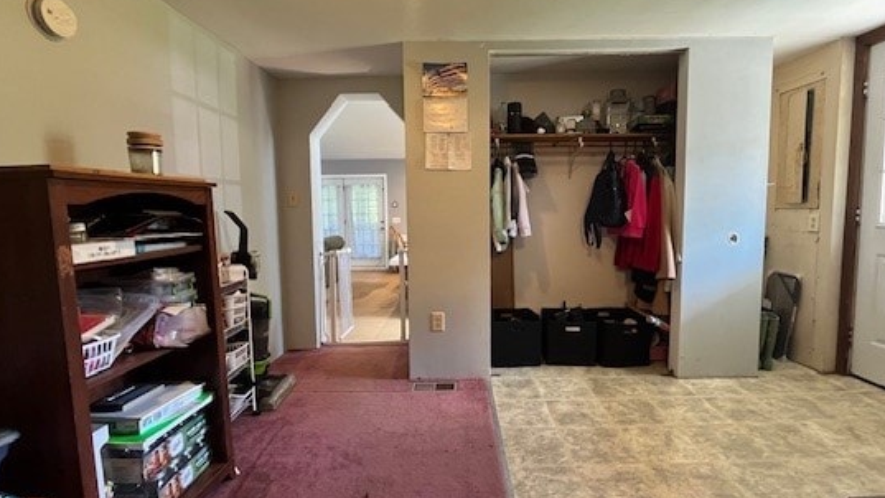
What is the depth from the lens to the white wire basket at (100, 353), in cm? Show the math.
Edges: (98, 334), (98, 373)
Physical size across the view ≈ 11.7 cm
Size in the image = 373 - 334 = 39 px
Focal length ≈ 420 px
Depth = focal length · physical size / size in the image = 420 · 11.7 / 39 = 126.0 cm
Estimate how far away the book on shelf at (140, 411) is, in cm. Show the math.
Edges: (98, 423), (200, 384)
Physical size across the view ≈ 37.4 cm
Size in the image = √((200 - 98)² + (423 - 384)²) = 109 px
Depth = focal length · physical size / size in the image = 420 · 37.4 / 109 = 144.1 cm
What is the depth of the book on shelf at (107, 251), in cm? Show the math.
Edges: (72, 254), (135, 246)
Physical size across the view ≈ 19.3 cm
Size in the image = √((135 - 72)² + (254 - 246)²) = 64 px
Depth = focal length · physical size / size in the image = 420 · 19.3 / 64 = 126.7 cm
